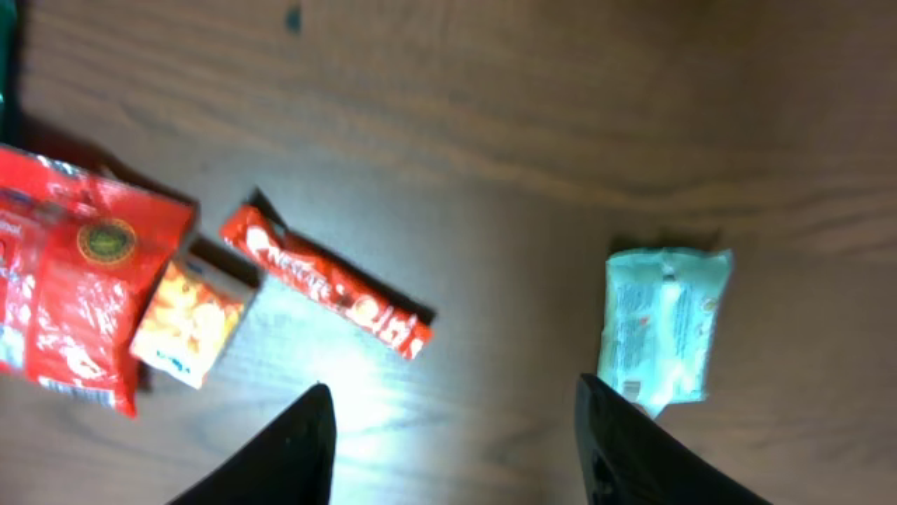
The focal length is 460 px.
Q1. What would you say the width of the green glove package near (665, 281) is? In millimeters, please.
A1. 71

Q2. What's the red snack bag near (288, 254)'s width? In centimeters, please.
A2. 2.9

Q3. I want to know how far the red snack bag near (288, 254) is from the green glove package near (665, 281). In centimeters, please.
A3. 24.8

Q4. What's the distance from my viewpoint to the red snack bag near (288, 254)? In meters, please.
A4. 0.298

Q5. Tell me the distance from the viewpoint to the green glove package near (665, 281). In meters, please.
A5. 0.298

